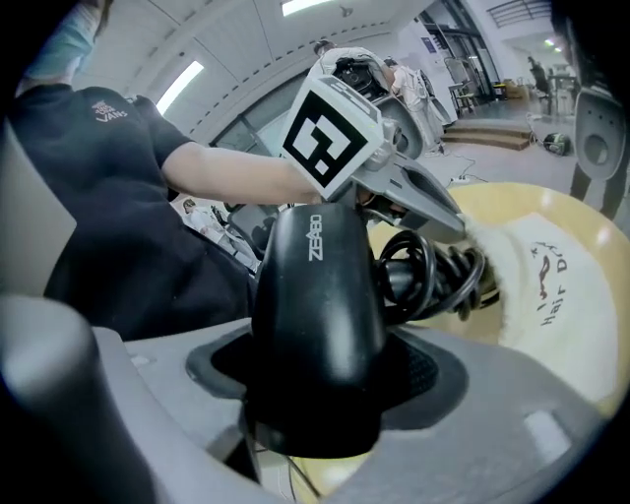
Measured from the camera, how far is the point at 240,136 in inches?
104.05

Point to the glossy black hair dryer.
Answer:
(315, 306)

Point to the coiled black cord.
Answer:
(423, 271)

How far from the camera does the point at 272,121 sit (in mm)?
2624

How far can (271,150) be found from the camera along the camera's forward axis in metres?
2.839
